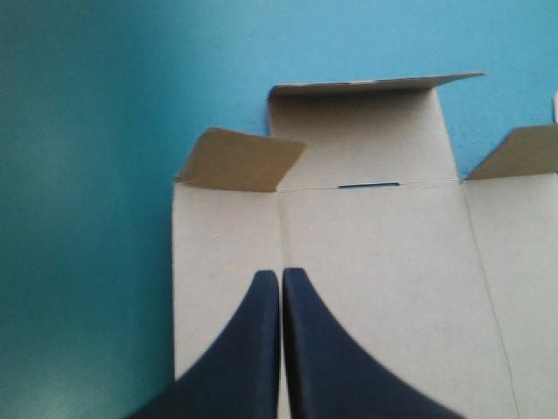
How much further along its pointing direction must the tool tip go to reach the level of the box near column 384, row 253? 9.0 inches
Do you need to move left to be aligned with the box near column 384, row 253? nope
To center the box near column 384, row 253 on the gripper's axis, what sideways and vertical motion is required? right 3.7 inches / down 4.5 inches
